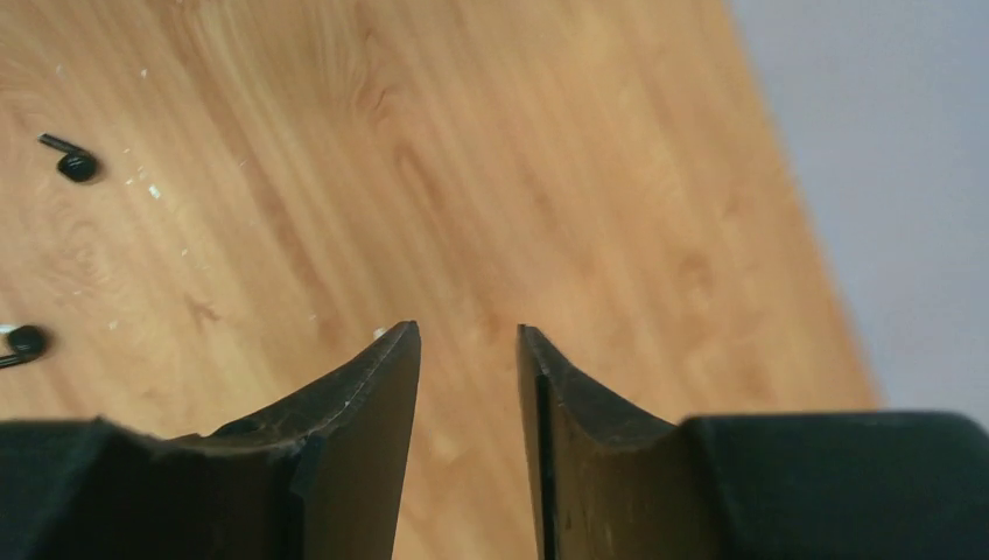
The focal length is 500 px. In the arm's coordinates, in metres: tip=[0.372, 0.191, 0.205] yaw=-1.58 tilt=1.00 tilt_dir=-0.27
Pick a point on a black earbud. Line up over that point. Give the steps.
Black earbud: pixel (77, 163)
Where the gripper would land: (374, 326)
Offset right in the image ≈ -0.163 m
Offset up in the image ≈ 0.090 m
Image right, in the arm's axes = (cos(yaw), sin(yaw)) = (cos(-1.58), sin(-1.58)) = (-0.009, -1.000)
Image up, in the arm's axes = (-sin(yaw), cos(yaw)) = (1.000, -0.009)
Move = offset right × image right + offset up × image up = -0.163 × (-0.009, -1.000) + 0.090 × (1.000, -0.009) = (0.091, 0.162) m
New position = tip + move = (0.372, 0.191) + (0.091, 0.162) = (0.463, 0.353) m
Distance to move = √(0.091² + 0.162²) = 0.186 m
Already lined up (within 0.02 m)? 0.186 ≥ 0.02, so no
